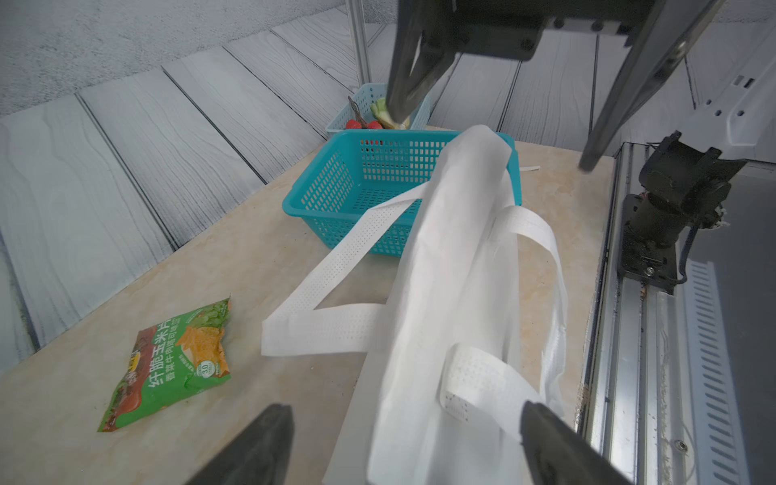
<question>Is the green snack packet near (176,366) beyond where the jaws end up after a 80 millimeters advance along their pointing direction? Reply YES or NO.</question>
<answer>YES</answer>
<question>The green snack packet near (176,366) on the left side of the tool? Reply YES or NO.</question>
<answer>YES</answer>
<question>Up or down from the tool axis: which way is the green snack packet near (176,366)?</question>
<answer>down</answer>
